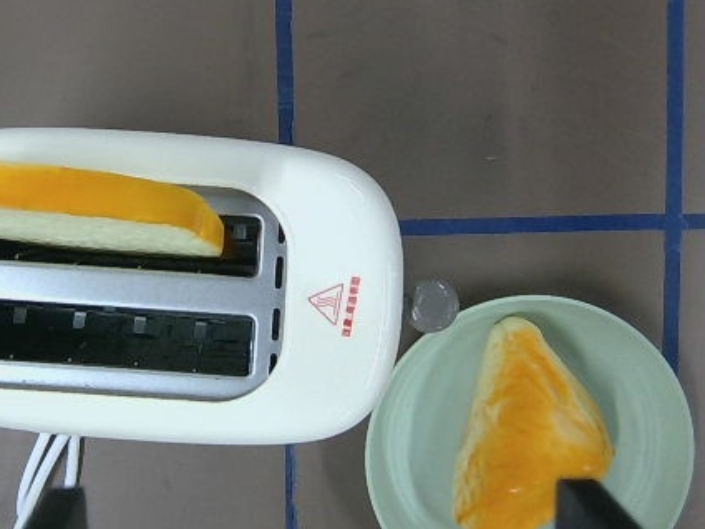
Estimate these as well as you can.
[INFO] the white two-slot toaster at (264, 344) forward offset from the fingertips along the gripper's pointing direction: 16 cm.
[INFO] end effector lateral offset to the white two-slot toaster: Left by 1 cm.
